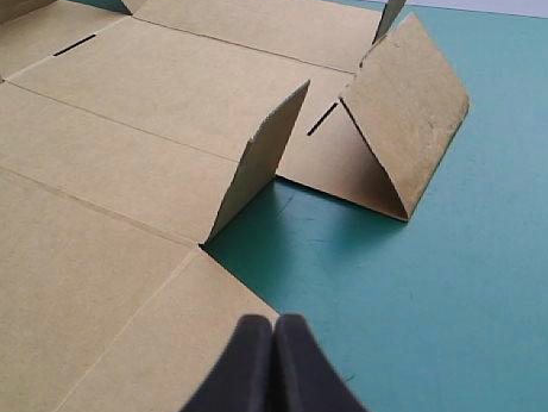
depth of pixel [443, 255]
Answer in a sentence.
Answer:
It's roughly 38.1 centimeters from the lens.
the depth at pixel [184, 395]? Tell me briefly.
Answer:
Around 29.5 centimeters.
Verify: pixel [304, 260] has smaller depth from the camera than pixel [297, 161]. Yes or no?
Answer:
yes
